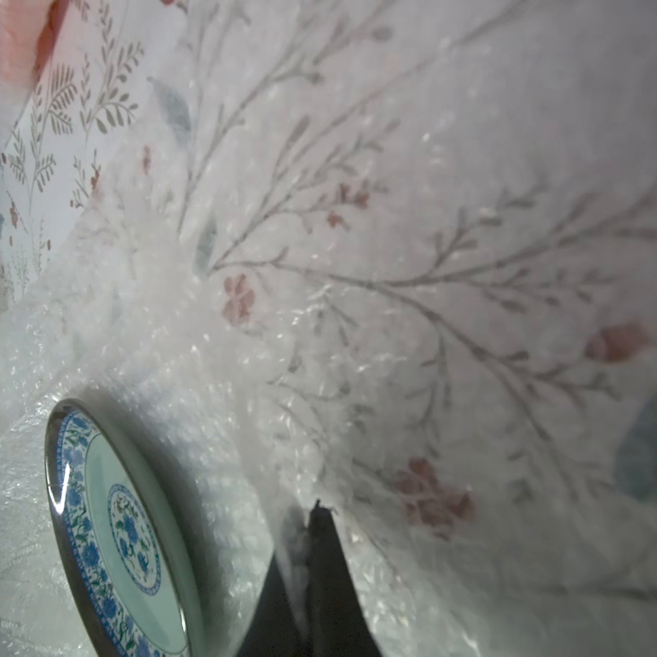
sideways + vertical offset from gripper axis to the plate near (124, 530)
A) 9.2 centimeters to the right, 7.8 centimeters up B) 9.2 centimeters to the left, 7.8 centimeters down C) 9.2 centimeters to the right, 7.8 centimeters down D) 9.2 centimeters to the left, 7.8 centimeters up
B
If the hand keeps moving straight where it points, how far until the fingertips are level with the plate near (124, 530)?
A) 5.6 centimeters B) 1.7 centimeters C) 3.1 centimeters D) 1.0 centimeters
A
